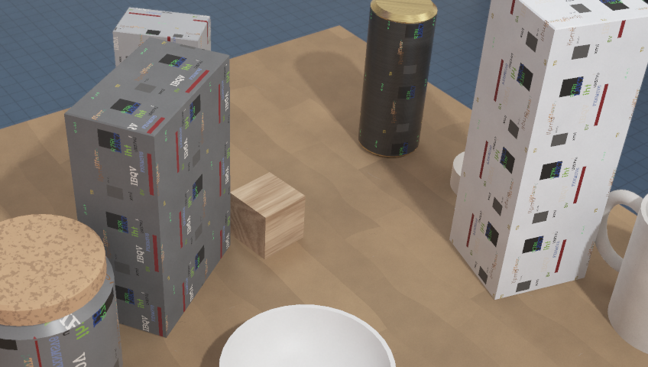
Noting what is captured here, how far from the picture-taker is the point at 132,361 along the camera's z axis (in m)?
0.605

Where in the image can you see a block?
(267, 215)

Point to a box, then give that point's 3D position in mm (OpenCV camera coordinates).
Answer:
(156,176), at (-97, -4, 544)

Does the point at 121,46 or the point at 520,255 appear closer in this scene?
the point at 520,255

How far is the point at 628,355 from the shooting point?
634 millimetres

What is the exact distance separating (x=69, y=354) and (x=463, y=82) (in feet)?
5.599

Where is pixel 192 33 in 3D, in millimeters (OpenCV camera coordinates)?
(-105, -121, 759)

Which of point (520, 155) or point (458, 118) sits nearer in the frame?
point (520, 155)

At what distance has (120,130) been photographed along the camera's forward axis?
1.750 feet

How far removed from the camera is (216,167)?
2.078 ft

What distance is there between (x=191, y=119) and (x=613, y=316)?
0.319m

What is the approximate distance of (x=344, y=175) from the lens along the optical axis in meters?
0.781

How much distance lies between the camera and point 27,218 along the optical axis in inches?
21.95

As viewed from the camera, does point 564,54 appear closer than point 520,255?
Yes

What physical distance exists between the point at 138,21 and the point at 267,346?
0.312 m

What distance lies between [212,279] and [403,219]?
0.162 metres

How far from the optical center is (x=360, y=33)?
2304mm

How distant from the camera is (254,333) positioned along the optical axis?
1.966 ft

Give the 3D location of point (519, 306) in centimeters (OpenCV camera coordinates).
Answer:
(13.8, 8.7, 66.6)
